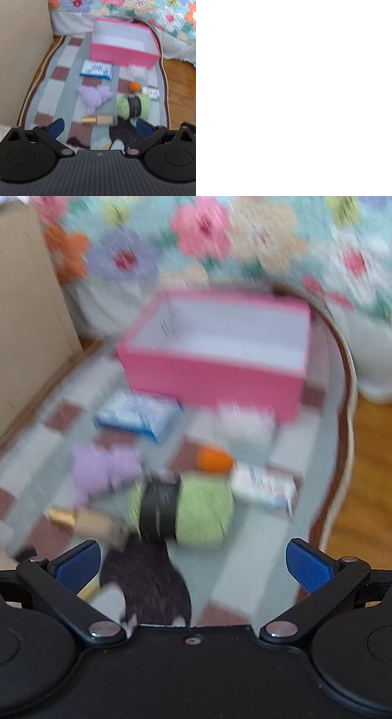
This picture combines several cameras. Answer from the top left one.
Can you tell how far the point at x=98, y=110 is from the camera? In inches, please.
Seen from the camera, the point at x=98, y=110 lies at a depth of 14.9 in.
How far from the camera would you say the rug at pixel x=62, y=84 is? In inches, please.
The estimated depth of the rug at pixel x=62, y=84 from the camera is 15.8 in.
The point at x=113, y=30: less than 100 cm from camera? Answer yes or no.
Yes
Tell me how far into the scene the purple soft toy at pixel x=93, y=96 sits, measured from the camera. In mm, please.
The purple soft toy at pixel x=93, y=96 lies at roughly 357 mm from the camera.
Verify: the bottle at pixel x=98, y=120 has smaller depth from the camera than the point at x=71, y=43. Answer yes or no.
Yes
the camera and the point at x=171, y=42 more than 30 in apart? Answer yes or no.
No
